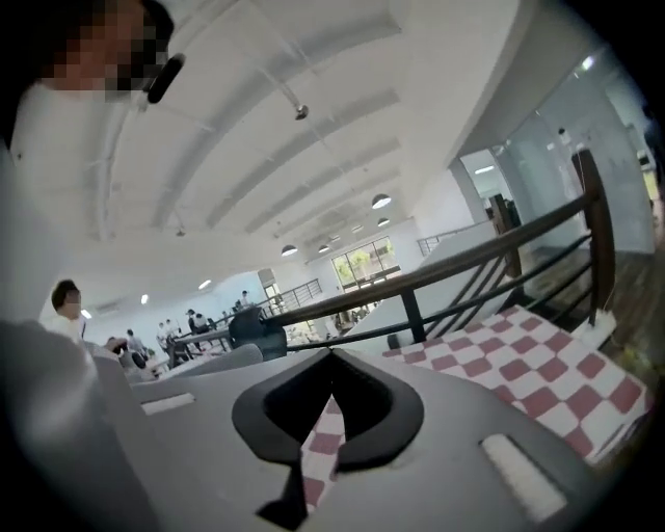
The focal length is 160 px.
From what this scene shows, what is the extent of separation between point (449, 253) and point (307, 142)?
3073 mm

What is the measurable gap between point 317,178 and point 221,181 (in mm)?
2342

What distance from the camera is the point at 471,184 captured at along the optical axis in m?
2.262

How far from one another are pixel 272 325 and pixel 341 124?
11.167 ft

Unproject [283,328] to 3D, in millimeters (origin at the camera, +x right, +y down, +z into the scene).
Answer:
(-282, 338, 823)

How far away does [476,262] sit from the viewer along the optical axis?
1.771ft

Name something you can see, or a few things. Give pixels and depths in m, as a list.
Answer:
- dark railing (468, 257): 0.546 m

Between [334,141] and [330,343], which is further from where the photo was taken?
[334,141]

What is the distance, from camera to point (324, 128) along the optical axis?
235.4cm

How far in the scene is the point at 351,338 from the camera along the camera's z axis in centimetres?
75.0

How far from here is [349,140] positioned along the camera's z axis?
285.0cm

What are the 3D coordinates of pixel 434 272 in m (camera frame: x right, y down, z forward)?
(0.425, 0.019, 0.595)

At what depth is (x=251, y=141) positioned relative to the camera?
2.059 m

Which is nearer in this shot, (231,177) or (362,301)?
(362,301)

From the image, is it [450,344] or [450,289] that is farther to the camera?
[450,289]

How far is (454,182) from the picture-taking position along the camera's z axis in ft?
7.826

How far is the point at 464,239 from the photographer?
1698 millimetres

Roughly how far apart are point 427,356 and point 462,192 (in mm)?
3350
